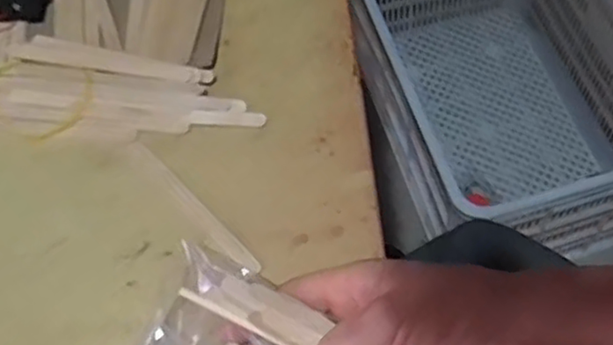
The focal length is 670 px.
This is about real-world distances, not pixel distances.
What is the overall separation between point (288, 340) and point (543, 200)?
25.79 inches

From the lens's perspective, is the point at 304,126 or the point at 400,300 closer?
the point at 400,300

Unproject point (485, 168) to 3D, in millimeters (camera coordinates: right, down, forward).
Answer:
(352, -8, 1274)

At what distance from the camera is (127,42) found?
1.627 ft

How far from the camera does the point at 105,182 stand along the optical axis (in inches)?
17.56

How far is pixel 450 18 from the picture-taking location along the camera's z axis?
4.764 feet

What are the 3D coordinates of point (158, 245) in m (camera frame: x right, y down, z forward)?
(-0.084, 0.044, 0.420)

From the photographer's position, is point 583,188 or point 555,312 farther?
point 583,188

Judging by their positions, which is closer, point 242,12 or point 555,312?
point 555,312

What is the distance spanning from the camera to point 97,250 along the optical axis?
0.42 metres

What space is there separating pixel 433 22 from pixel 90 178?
1.12m

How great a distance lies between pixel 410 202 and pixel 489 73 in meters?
0.40

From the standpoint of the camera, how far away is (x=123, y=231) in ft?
1.41

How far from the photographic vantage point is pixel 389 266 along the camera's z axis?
0.33 metres

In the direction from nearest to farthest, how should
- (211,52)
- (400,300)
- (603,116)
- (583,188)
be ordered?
(400,300) < (211,52) < (583,188) < (603,116)

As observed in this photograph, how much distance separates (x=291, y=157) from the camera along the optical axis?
0.44 meters

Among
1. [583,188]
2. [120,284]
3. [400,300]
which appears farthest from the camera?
[583,188]

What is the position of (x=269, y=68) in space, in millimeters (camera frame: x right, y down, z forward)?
(-22, -71, 474)

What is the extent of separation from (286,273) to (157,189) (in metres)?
0.10

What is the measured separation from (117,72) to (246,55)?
8.3 centimetres

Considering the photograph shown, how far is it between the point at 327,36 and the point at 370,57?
0.80 metres

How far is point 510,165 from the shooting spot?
4.170 ft

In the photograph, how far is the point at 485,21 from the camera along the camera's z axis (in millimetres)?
1465
